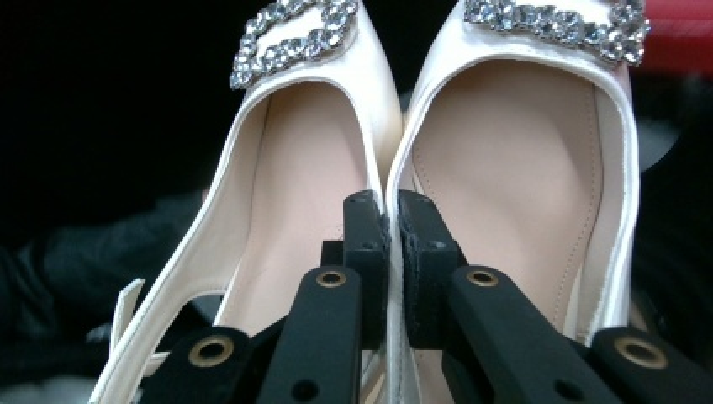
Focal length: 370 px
Q: How much larger is the depth of pixel (488, 34) than that of pixel (200, 377)?
a) 135 mm
b) 64 mm
A: b
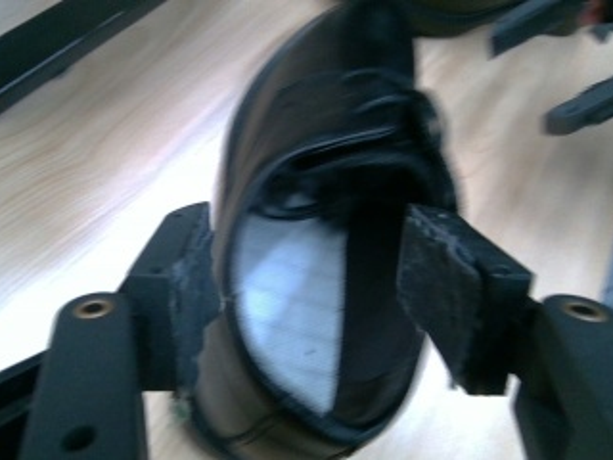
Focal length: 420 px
Q: How much larger is the depth of pixel (221, 27) than that of pixel (474, 296)?
a) 199 mm
b) 108 mm
c) 58 mm
A: a
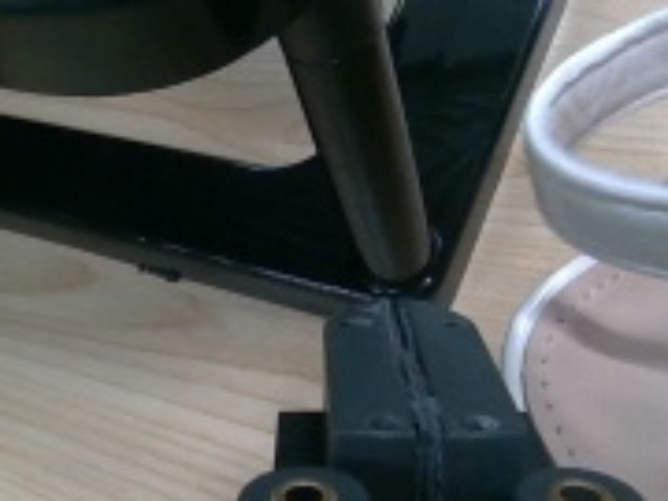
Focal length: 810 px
Q: How much larger is the depth of pixel (243, 209) than that of pixel (439, 402)?
a) 230 mm
b) 108 mm
c) 51 mm
A: b
